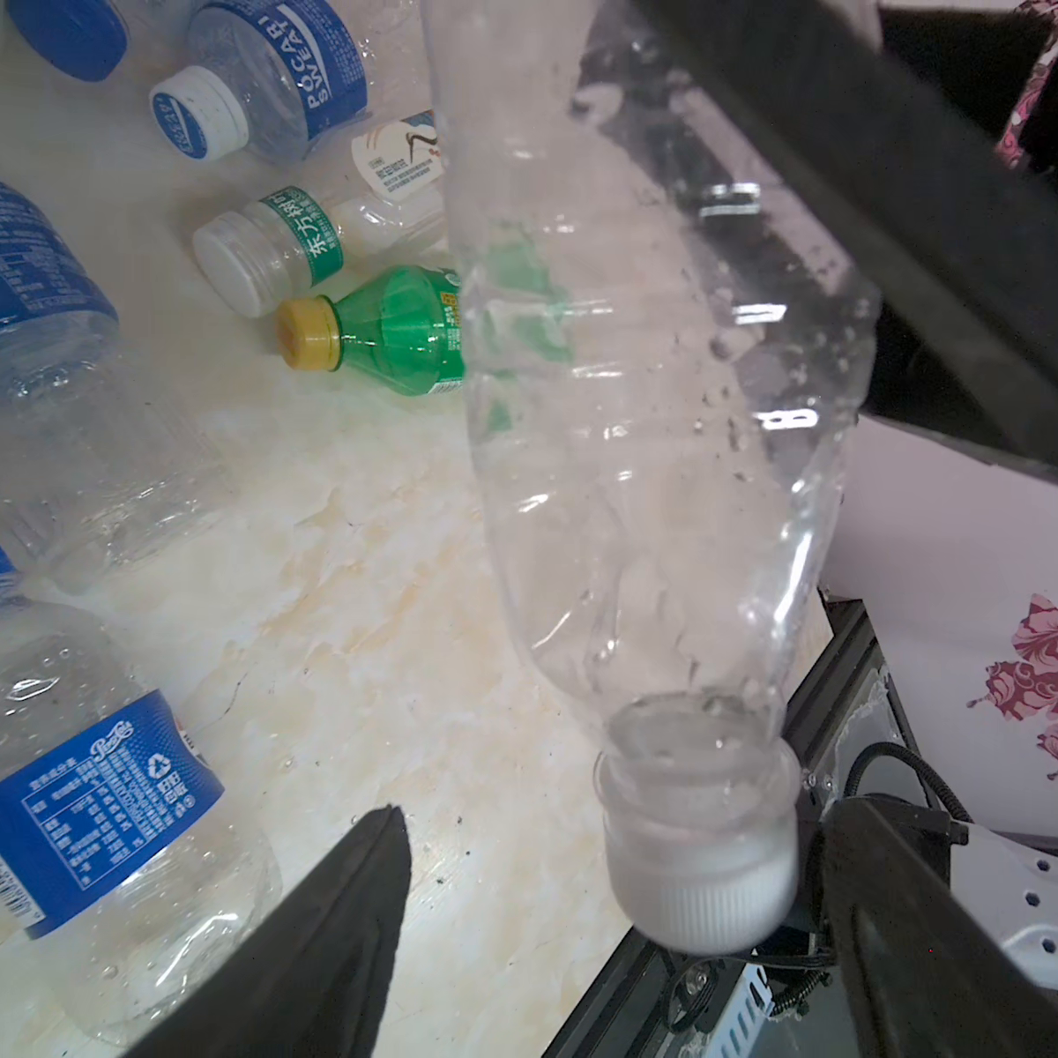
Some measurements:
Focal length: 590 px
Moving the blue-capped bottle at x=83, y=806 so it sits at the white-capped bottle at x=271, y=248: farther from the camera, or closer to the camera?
farther

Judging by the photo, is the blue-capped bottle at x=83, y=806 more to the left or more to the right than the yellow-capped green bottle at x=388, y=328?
left

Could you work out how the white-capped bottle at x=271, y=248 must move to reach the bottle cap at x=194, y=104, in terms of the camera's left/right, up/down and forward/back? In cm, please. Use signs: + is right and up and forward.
-2.4, 5.0, -1.5

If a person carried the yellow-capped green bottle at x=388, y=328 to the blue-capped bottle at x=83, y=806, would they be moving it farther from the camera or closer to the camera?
closer

